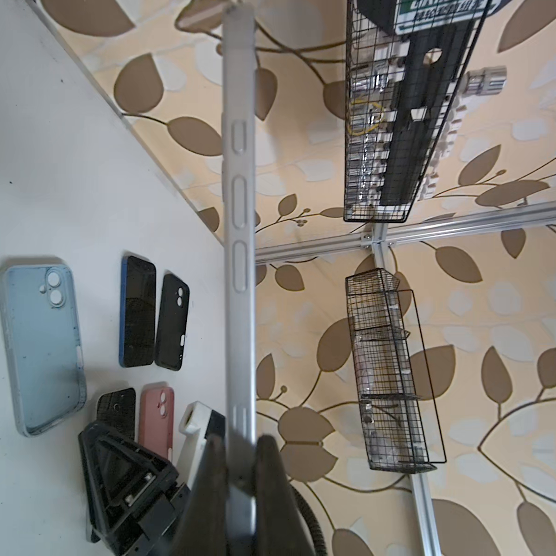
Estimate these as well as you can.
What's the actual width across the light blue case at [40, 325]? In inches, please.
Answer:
Somewhere near 3 inches.
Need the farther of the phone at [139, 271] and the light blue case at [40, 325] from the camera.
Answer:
Looks like the phone.
